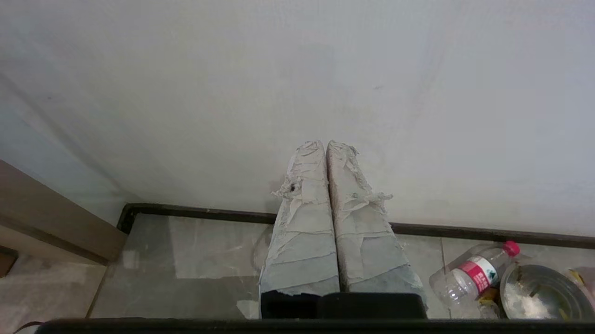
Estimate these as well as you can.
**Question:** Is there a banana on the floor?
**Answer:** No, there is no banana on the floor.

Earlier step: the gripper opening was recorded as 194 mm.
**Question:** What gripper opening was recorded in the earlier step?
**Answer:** The recorded gripper opening was 194 mm.

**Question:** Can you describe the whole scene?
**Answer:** A gripper with two fingers wrapped in worn, pale tape reaches up from the bottom of the view toward a plain whitish wall with a dark skirting strip. The floor is covered in glossy grey tiles, and a brownish panel stands at the left. At the lower right are a clear plastic bottle with a reddish label and a round metal container with something whitish inside.

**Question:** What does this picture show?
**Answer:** It shows two tape-wrapped gripper fingers pointing toward a pale wall, with a clear plastic bottle and a round metal container on the floor to the right.

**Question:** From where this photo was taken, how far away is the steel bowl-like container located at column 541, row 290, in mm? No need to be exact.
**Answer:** It's 593mm away.

